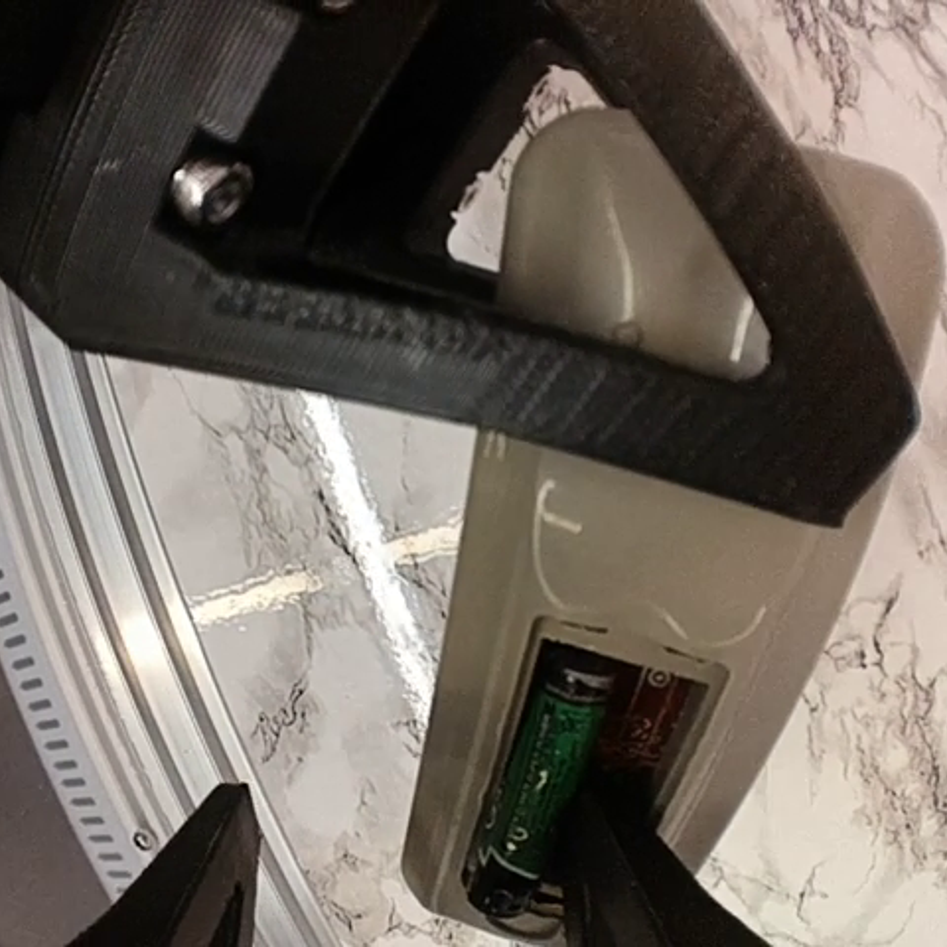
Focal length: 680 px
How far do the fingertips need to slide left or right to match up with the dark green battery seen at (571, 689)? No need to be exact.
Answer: right 2 cm
